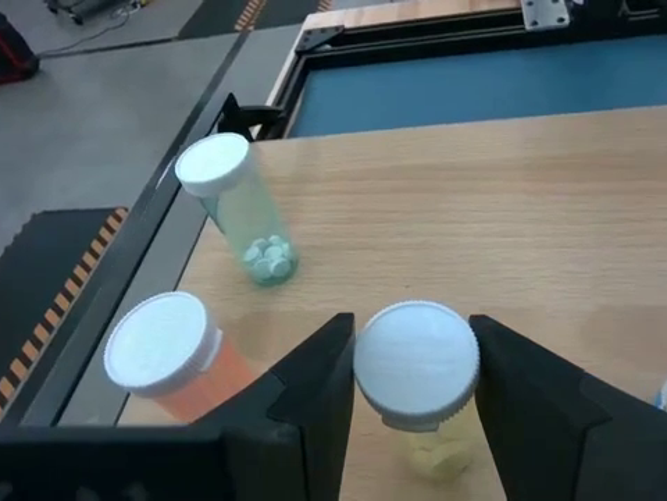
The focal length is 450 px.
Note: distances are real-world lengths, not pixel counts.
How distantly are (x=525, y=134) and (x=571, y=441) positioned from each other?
0.188 m

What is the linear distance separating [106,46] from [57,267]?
192.5cm

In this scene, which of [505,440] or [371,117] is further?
[371,117]

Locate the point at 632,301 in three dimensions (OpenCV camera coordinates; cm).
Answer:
(10.2, 1.7, 14.4)

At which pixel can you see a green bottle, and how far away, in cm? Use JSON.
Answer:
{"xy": [242, 209], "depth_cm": 16.6}

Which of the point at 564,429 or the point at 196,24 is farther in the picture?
the point at 196,24

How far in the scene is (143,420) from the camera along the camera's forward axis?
161mm

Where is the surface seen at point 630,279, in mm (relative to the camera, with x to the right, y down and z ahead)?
(105, 10, 149)

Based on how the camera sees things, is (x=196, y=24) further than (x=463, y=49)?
Yes

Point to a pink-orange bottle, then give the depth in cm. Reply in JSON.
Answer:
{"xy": [173, 358], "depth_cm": 10.7}

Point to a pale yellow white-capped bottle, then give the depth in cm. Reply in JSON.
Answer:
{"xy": [413, 369], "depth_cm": 8.3}

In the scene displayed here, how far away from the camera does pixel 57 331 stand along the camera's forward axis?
1.623 metres

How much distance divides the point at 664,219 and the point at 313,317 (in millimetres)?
141

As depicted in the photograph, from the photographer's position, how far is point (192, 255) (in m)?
0.213

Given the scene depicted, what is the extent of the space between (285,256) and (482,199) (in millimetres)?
89

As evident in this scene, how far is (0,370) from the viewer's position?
5.168 feet

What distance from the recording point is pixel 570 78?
1.537ft

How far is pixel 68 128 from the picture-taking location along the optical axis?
2.488 m

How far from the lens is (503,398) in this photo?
0.081 metres

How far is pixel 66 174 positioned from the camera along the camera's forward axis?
2.215 meters
